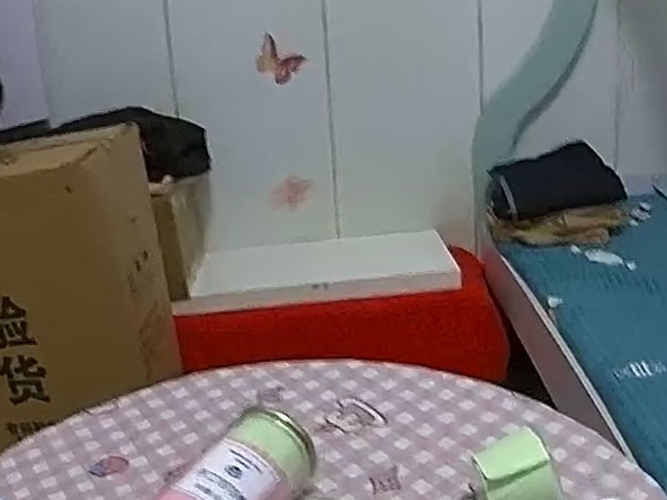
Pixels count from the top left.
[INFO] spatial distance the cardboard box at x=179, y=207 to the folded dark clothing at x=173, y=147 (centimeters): 14
